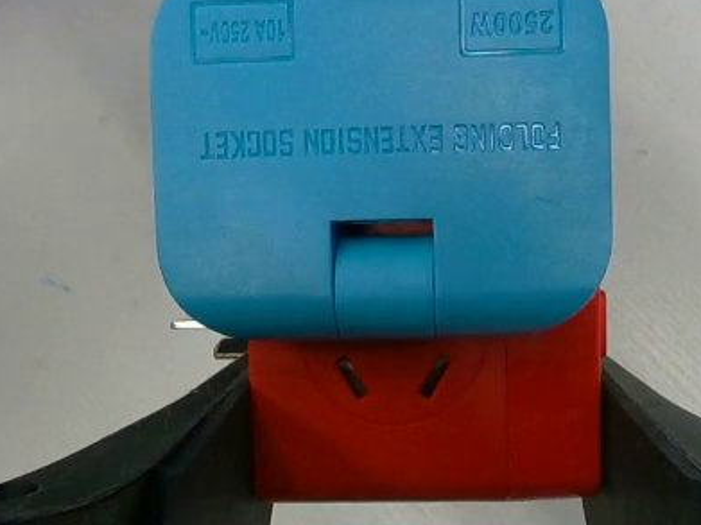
Question: Of the point at (8,178) and the point at (508,456), which one is farther from the camera?
Answer: the point at (8,178)

Question: Of the point at (673,260) and the point at (246,106), which one is farther from the camera?
Answer: the point at (673,260)

Question: dist the point at (508,456) to the point at (673,260) in centimetres?
Answer: about 18.1 cm

Question: Depth estimate for the point at (549,490), please. Answer in centimetres.
Answer: about 11.5 cm

Question: At what distance from the camera does the point at (183,25) appear in centimetres?
Answer: about 10.1 cm

Question: Are the camera and the point at (311,115) separated by more than 20 cm? Write 1 for yes and 0 for no.
Answer: 0

